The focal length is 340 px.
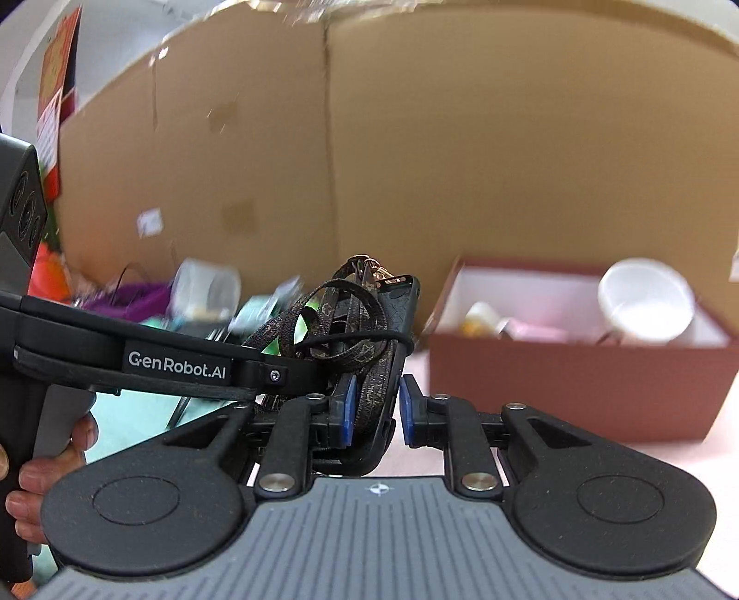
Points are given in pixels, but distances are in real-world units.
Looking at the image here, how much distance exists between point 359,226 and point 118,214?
56.8 centimetres

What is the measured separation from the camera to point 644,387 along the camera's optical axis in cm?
19.8

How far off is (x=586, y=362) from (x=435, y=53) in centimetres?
36.0

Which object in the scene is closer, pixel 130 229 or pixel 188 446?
pixel 188 446

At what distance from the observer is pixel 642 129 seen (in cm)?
27.2

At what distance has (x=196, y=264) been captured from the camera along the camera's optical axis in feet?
1.504

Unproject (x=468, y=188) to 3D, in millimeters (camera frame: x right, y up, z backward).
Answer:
(103, 126, -374)

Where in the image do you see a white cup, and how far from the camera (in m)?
(647, 300), 0.318 m

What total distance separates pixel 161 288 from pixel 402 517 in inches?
26.99

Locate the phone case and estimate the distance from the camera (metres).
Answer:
(398, 305), 0.174 metres

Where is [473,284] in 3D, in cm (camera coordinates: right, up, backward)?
(11.4, 1.6, -40.3)

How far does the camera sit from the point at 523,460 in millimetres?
67

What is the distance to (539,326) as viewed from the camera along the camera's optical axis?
0.394 meters

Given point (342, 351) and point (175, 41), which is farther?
point (175, 41)

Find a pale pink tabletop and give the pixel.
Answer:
(677, 457)

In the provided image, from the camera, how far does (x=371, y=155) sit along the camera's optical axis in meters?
0.397

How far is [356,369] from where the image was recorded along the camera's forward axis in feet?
0.477

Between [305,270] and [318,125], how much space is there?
0.671 ft

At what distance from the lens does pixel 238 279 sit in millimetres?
510

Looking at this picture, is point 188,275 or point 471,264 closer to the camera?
point 471,264

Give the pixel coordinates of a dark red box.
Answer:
(573,393)
